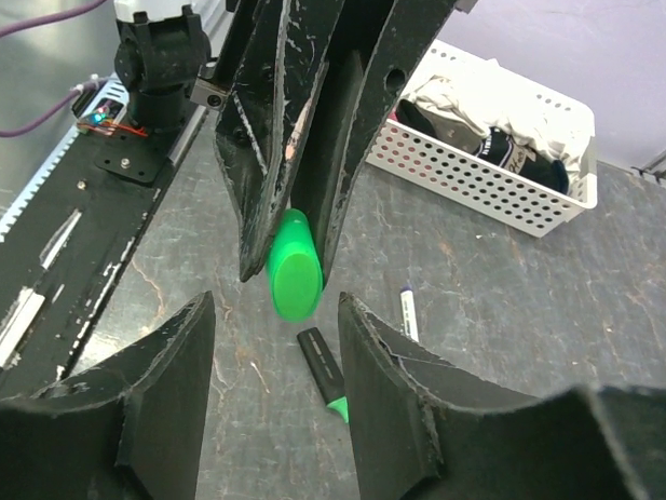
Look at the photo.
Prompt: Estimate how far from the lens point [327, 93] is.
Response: 0.167 m.

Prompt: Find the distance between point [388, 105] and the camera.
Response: 0.165 m.

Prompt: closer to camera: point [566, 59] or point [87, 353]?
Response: Point [87, 353].

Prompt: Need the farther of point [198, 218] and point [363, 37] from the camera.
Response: Point [198, 218].

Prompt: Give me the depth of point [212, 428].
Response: 0.397 m.

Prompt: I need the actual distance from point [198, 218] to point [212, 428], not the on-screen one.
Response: 0.221 m.

